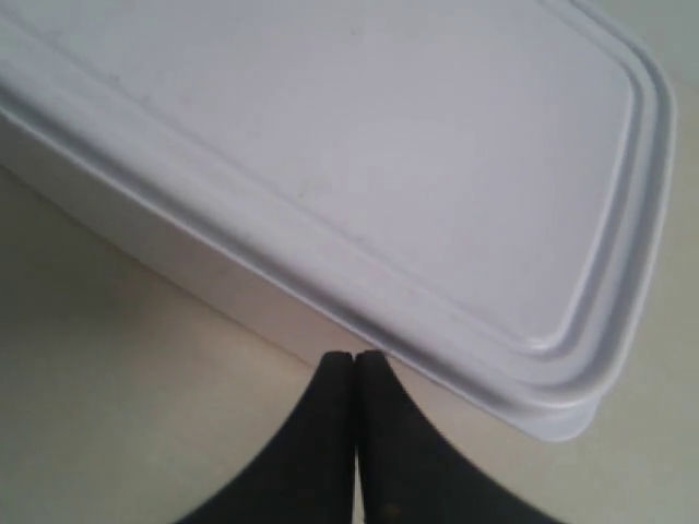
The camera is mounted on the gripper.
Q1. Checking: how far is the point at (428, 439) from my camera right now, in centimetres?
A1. 8.1 cm.

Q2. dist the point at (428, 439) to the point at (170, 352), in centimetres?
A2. 10.7 cm.

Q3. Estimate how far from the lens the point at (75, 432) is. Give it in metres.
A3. 0.148 m.

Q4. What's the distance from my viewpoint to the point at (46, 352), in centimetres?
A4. 15.4 cm.

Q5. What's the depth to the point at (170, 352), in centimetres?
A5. 16.5 cm.

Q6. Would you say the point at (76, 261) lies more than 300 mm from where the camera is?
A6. No.

